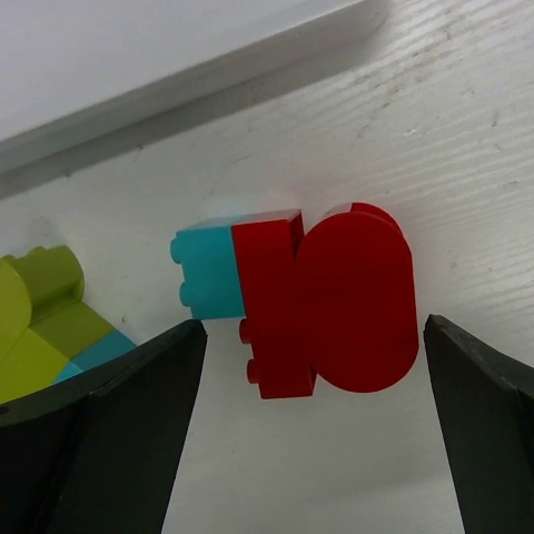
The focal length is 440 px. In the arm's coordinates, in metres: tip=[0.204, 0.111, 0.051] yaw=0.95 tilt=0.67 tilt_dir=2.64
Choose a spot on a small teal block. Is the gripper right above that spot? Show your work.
Small teal block: pixel (116, 344)
Spot straight below the gripper: (314, 326)
Error right in the image ≈ -0.087 m
Error up in the image ≈ -0.017 m
Image right, in the arm's axes = (cos(yaw), sin(yaw)) = (cos(0.95), sin(0.95)) = (0.582, 0.813)
Image up, in the arm's axes = (-sin(yaw), cos(yaw)) = (-0.813, 0.582)
Move = error right × image right + error up × image up = -0.087 × (0.582, 0.813) + (-0.017) × (-0.813, 0.582) = (-0.037, -0.081) m
New position = tip + move = (0.204, 0.111) + (-0.037, -0.081) = (0.167, 0.030) m
Length of the move = √((-0.037)² + (-0.081)²) = 0.089 m
Lined up (within 0.02 m)? 0.089 ≥ 0.02, so no
